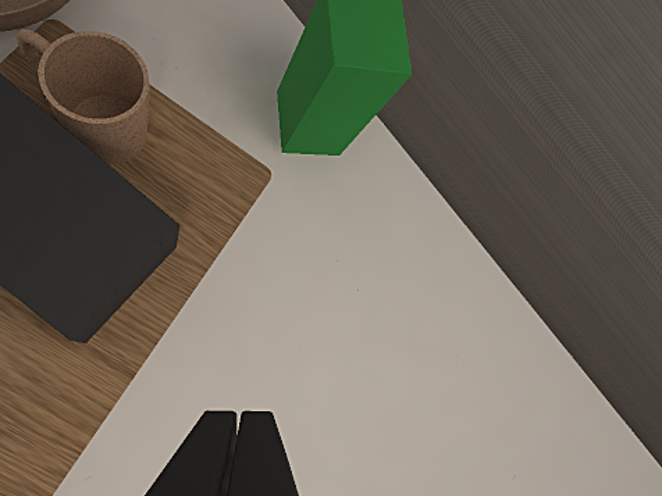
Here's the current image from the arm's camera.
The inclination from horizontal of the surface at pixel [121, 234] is 0°.
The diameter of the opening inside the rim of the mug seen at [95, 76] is 0.071 m.
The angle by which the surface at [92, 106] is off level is 1°.
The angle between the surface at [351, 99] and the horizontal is 90°.
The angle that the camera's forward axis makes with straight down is 25°.
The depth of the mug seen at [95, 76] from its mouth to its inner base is 0.080 m.
